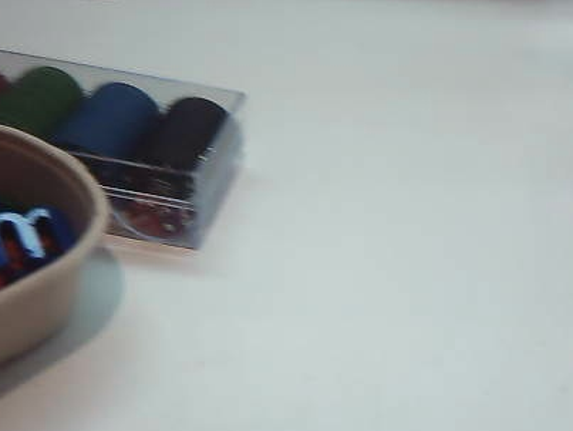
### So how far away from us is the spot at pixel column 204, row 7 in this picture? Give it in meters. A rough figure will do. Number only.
0.51

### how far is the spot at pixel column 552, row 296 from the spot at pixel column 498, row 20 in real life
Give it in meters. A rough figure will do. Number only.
0.32

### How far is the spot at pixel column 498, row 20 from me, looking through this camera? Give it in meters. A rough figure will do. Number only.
0.53

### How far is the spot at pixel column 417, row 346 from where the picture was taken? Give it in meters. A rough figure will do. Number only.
0.26

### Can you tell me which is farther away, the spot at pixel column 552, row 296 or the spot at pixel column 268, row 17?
spot at pixel column 268, row 17

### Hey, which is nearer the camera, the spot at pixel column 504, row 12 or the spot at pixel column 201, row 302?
spot at pixel column 201, row 302

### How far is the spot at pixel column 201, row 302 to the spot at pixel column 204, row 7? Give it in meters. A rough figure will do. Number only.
0.31

